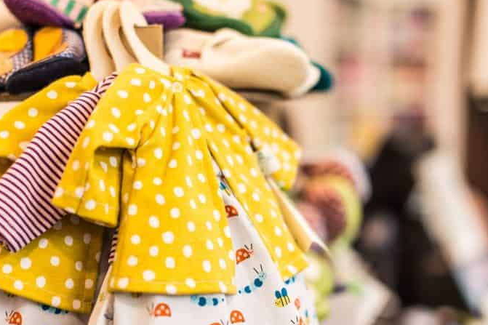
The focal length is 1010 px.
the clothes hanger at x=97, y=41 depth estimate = 1005 millimetres
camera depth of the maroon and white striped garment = 902 millimetres
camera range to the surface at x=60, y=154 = 915 millimetres
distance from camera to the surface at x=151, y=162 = 911 millimetres
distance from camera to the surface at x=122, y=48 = 1004 millimetres
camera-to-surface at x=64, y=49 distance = 1003 millimetres
